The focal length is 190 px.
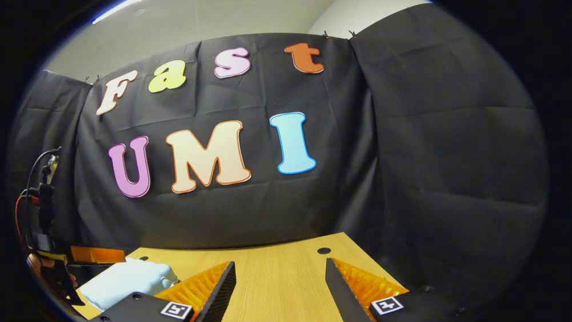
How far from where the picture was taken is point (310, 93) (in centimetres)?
87.1

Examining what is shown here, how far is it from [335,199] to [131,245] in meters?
1.170

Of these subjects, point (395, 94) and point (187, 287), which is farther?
point (395, 94)

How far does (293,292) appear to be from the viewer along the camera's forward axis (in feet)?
1.297

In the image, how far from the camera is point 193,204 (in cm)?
71.2

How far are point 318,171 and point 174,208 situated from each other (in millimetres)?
687

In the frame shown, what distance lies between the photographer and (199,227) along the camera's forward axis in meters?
0.712

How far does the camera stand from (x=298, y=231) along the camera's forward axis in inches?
30.76

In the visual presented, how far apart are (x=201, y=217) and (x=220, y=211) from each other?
0.098m

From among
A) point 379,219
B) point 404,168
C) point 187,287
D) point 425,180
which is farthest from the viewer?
point 379,219

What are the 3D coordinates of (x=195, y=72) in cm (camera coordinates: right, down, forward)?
(-46.5, -55.3, 77.8)

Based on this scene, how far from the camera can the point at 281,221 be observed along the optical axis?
30.34 inches

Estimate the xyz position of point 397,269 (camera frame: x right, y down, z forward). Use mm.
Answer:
(630, 634, 686)

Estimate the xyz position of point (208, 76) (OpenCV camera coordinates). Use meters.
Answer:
(-0.392, -0.519, 0.799)

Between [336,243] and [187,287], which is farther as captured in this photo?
[336,243]

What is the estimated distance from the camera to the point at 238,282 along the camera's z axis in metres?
0.460

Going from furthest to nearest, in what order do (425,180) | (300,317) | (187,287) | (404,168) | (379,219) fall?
(379,219)
(404,168)
(425,180)
(300,317)
(187,287)

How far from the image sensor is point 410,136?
702 millimetres

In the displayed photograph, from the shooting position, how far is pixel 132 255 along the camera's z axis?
0.583 m

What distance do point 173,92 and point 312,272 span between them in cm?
109.8

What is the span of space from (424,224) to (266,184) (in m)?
0.758

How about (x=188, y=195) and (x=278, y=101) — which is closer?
(x=188, y=195)

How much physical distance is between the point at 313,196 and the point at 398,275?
0.725 metres
